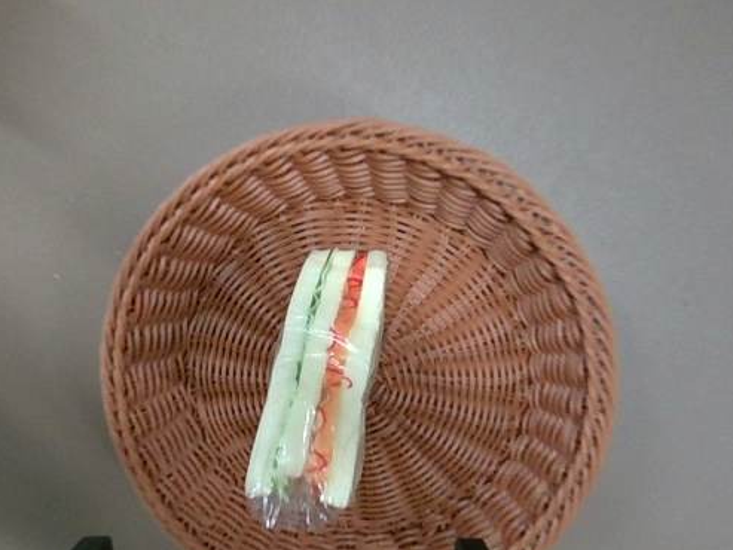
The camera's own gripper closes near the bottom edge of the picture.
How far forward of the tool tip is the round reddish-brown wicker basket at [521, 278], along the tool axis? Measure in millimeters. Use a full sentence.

The remaining forward travel before the fingers are even with the round reddish-brown wicker basket at [521, 278] is 176 millimeters.

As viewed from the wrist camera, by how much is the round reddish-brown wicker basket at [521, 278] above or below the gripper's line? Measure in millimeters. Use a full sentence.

Aligning the fingers with the round reddish-brown wicker basket at [521, 278], as seen in the wrist camera, takes a vertical move of 71 millimeters up.

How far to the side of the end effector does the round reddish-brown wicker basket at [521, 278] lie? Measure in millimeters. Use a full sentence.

Compared with the fingertips, the round reddish-brown wicker basket at [521, 278] sits off to the side by 121 millimeters right.

